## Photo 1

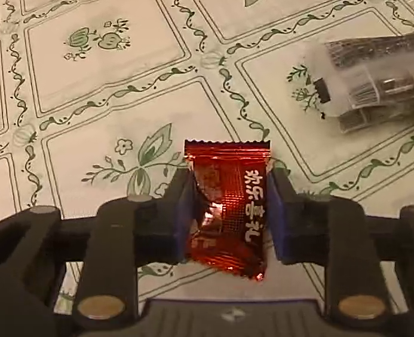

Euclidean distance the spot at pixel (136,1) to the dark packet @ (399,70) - 154 millimetres.
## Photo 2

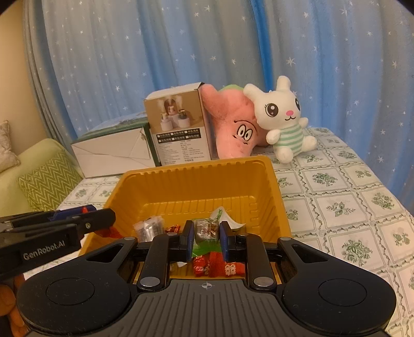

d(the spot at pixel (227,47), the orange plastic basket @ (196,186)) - 451 millimetres.
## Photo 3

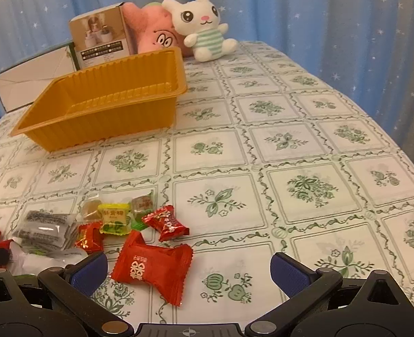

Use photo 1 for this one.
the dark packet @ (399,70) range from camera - 170 millimetres.
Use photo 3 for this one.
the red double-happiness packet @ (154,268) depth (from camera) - 169 millimetres.
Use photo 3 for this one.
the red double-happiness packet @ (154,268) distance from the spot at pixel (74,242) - 96 millimetres.
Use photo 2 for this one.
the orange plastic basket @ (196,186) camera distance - 343 millimetres.
